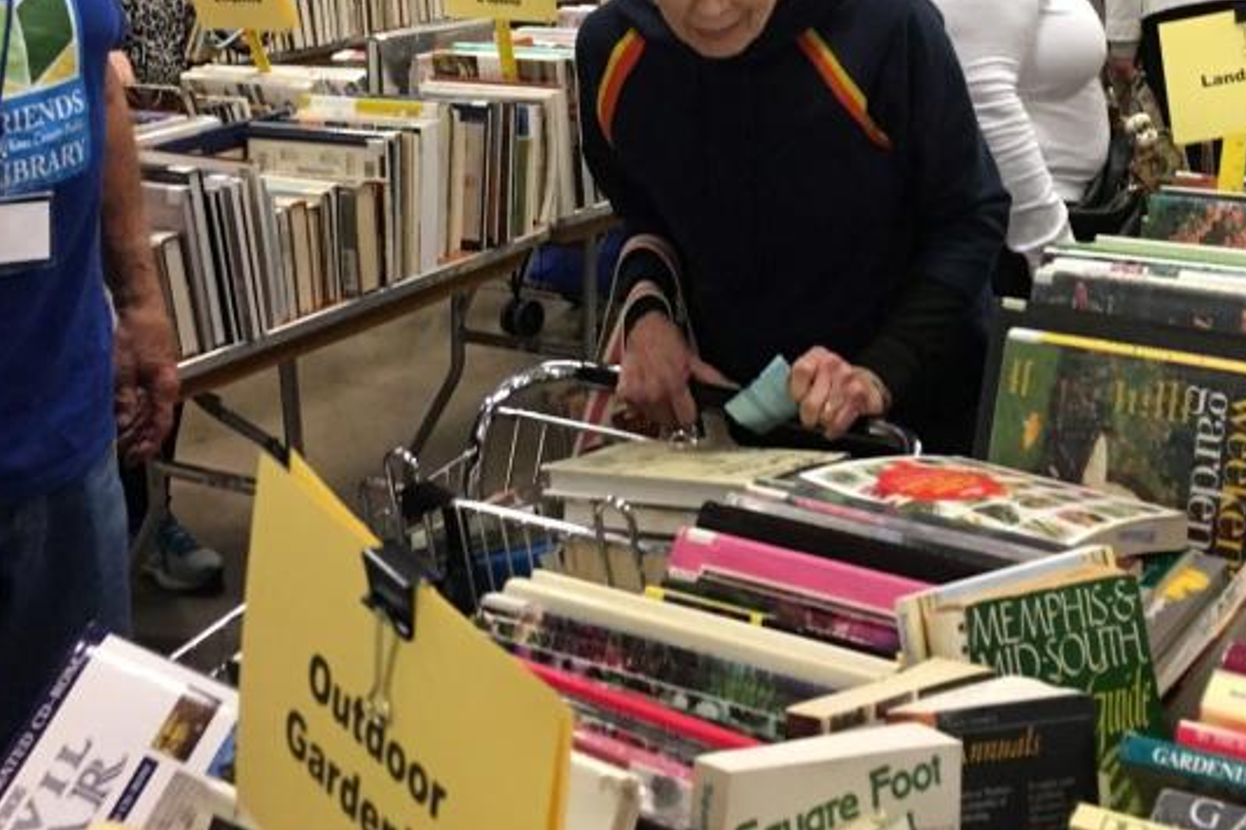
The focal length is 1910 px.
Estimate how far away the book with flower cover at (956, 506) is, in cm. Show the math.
Edge pixels: (803, 469), (1187, 546)
True span ≈ 32.1 cm
Span in pixels = √((1187 - 803)² + (546 - 469)²) = 392 px
Distance from the camera = focal length · true span / span in pixels = 1910 · 32.1 / 392 = 156.4 cm
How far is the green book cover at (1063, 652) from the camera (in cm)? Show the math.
Edge pixels: (1120, 569), (1120, 810)
True span ≈ 16.3 cm
Span in pixels = 810 - 569 = 241 px
Distance from the camera = focal length · true span / span in pixels = 1910 · 16.3 / 241 = 129.2 cm
